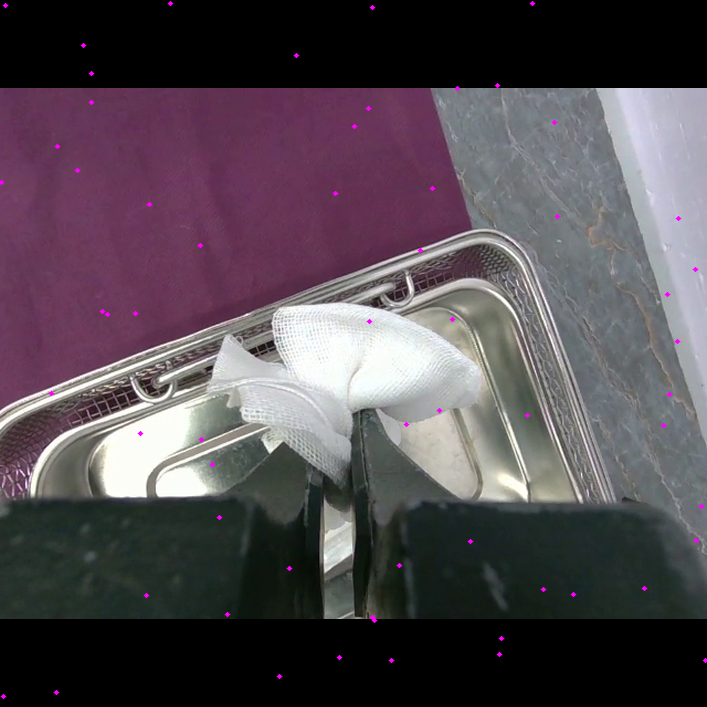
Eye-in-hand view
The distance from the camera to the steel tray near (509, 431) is 29.0 centimetres.
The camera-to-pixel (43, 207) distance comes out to 24.1 centimetres.
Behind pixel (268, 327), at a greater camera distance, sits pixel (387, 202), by 8.4 centimetres.
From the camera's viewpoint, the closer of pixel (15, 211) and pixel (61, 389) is pixel (61, 389).
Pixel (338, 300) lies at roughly 20.6 centimetres from the camera.
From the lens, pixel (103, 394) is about 18.8 centimetres away.
